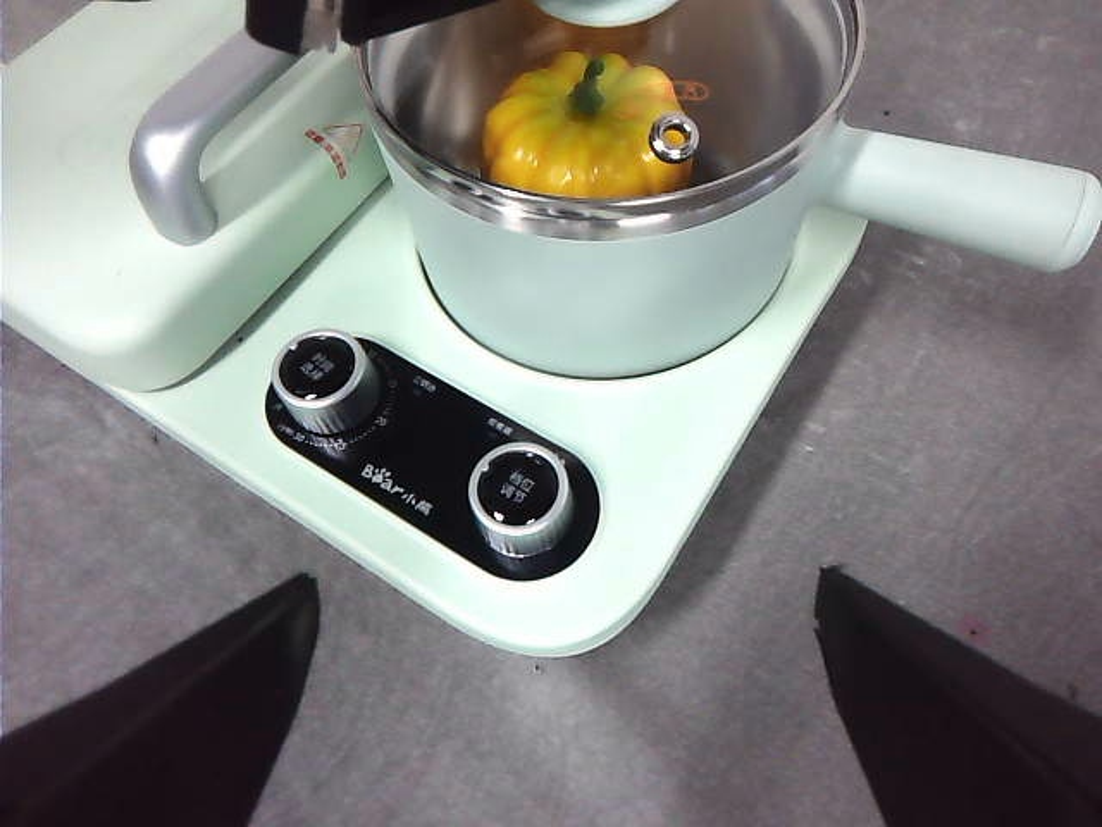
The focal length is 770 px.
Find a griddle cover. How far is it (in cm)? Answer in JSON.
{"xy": [88, 205], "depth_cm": 29.6}
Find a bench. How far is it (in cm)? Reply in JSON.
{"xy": [965, 378], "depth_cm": 34.6}
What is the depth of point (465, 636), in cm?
30.3
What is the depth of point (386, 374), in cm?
29.3
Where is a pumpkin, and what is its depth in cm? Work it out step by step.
Location: (579, 130)
Endpoints: (484, 124), (653, 124)
Span in the image = 653 - 484 = 169 px
Physical span: about 6.2 cm
Depth = focal length * physical span / span in the image = 770 * 6.2 / 169 = 28.2 cm
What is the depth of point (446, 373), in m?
0.295
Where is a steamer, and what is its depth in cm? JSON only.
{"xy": [603, 257], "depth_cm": 22.7}
